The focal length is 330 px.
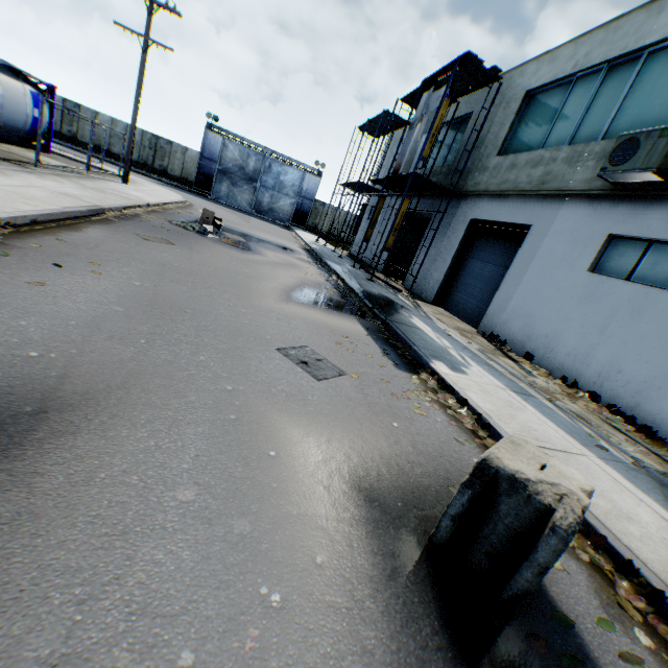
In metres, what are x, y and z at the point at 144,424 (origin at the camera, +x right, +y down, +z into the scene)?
(-1.52, 0.72, 2.68)

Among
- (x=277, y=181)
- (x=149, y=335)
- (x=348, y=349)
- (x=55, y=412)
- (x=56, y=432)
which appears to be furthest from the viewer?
(x=277, y=181)

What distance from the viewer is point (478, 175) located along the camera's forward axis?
1420cm

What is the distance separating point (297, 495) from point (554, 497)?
178 centimetres

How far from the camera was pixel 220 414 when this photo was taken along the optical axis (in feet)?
10.2

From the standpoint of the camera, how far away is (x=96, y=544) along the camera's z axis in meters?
1.78

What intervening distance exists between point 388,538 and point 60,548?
202 centimetres

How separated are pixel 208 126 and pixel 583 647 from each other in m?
38.5

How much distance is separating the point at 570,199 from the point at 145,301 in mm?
11571

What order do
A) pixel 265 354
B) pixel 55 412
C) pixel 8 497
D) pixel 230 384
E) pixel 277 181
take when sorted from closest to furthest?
pixel 8 497, pixel 55 412, pixel 230 384, pixel 265 354, pixel 277 181

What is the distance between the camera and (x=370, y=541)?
2.41m

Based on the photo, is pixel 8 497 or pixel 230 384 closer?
pixel 8 497

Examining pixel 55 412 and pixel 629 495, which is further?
pixel 629 495

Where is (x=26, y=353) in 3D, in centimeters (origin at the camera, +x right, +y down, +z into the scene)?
(-272, 17, 296)

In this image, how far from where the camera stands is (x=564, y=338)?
9039 mm

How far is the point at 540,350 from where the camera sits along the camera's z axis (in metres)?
9.62

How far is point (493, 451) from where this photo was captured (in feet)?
8.14

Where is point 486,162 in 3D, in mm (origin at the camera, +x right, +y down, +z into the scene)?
(6363, -7145, 13898)

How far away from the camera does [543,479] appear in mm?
2336

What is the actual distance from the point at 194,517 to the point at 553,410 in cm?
666

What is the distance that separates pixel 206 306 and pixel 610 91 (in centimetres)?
1278

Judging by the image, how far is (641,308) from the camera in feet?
24.7

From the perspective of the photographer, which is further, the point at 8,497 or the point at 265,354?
the point at 265,354
